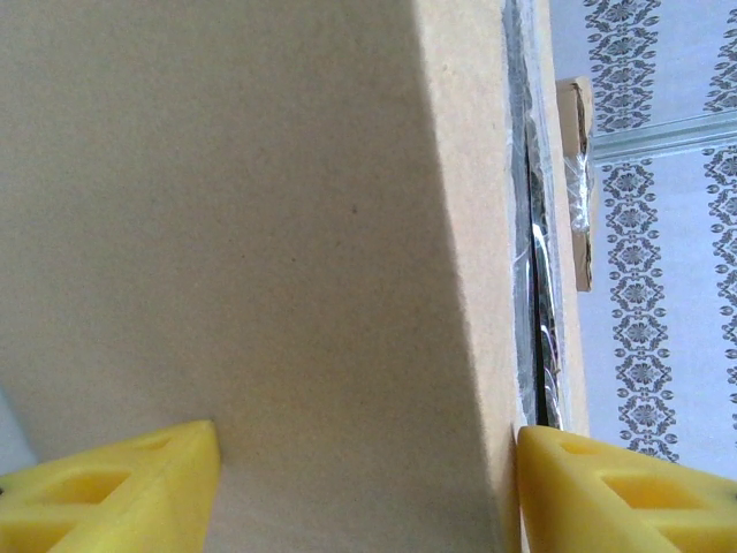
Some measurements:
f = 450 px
> Which of the two, point (623, 373) or point (544, 447), is further from the camera? Reply in plain English.
Comparing point (544, 447) and point (623, 373), the more distant object is point (623, 373).
> which of point (296, 111) and point (222, 449) does the camera see from farther away
Reply in plain English.
Depth comparison of point (296, 111) and point (222, 449): the farther is point (222, 449).
> Estimate the distance from the camera to point (393, 446). Reply in plain English.
In camera coordinates, point (393, 446) has a depth of 74 mm.
> How much distance lies between point (597, 482) and point (623, 373), point to point? Reply in plain English.
Straight-line distance, point (597, 482) to point (623, 373): 713 mm.
> please estimate depth for point (555, 513)
Reply in plain English.
Point (555, 513) sits 74 mm from the camera.
